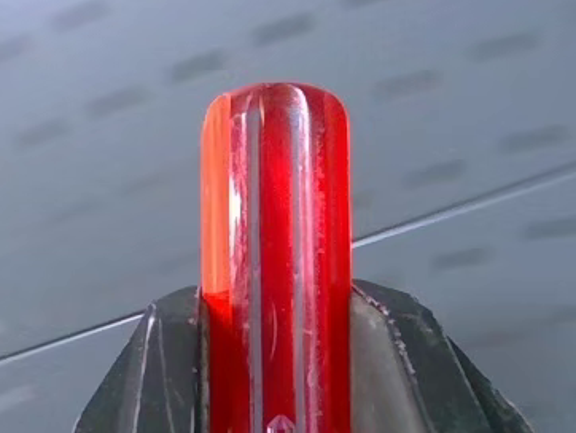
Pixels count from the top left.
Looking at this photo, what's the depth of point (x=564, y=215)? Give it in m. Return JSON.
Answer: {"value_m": 0.17}
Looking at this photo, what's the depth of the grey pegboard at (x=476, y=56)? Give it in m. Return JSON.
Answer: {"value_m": 0.16}
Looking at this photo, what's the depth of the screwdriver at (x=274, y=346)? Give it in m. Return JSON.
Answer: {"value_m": 0.09}
